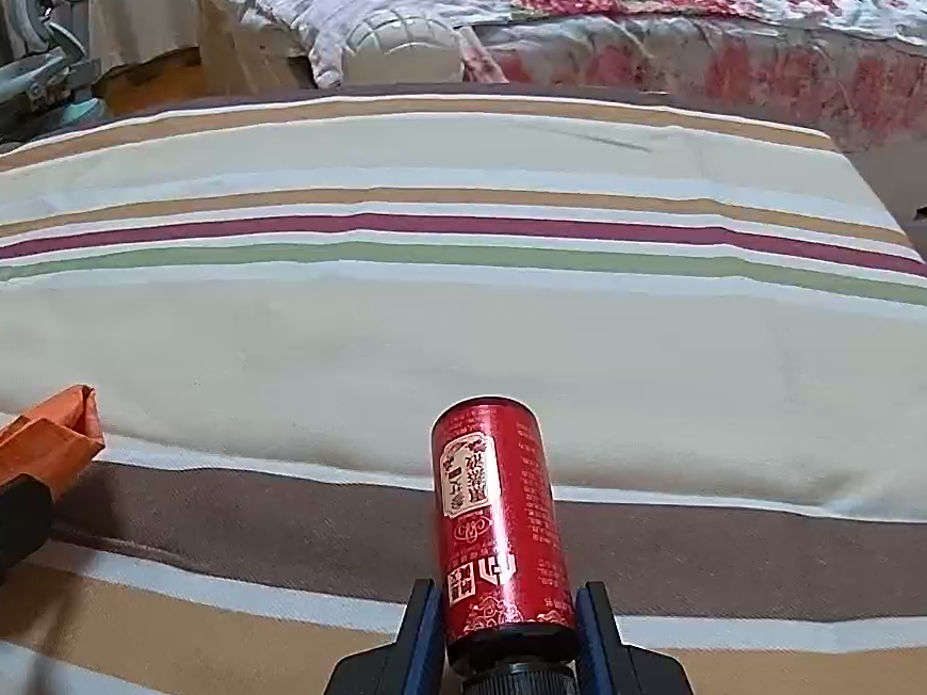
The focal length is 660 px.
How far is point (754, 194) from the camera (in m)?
0.255
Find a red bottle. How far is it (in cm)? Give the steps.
Pixel: (500, 553)
Edges: (443, 588), (566, 572)
Size in the image = √((566 - 443)² + (588 - 572)²) = 124 px
Actual size ≈ 2.2 cm
Depth = focal length × actual size / size in the image = 660 × 2.2 / 124 = 11.7 cm
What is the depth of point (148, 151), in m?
0.292
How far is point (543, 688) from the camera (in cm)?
10.5
